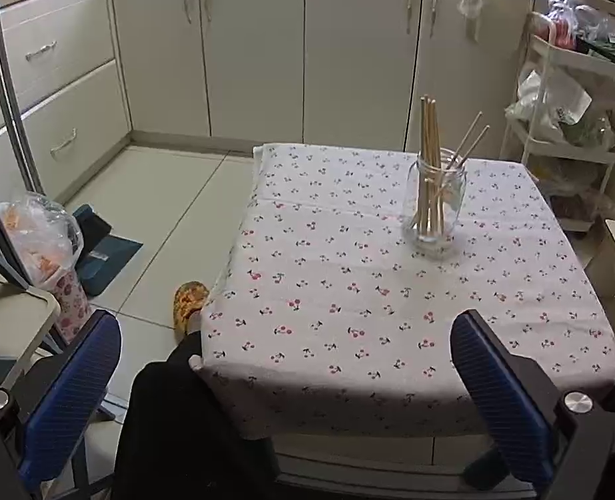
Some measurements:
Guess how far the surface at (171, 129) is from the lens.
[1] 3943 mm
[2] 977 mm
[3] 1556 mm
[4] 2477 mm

3

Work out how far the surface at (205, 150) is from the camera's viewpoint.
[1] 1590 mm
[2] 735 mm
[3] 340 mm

1

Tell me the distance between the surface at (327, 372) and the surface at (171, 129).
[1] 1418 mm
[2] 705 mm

1

